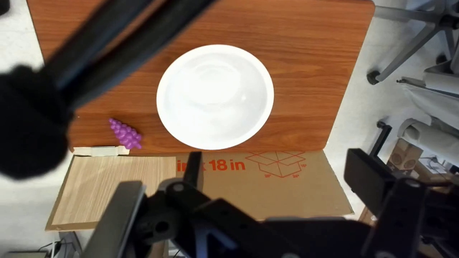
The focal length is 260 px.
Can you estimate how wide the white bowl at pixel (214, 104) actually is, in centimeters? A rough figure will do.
Roughly 21 cm
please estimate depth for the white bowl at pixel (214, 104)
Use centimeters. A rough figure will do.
Roughly 54 cm
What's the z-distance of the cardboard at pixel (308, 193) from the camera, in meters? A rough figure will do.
Roughly 0.57 m
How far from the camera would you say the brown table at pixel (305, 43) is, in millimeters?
Roughly 498 mm
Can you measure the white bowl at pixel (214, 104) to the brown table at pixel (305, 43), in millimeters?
Roughly 211 mm
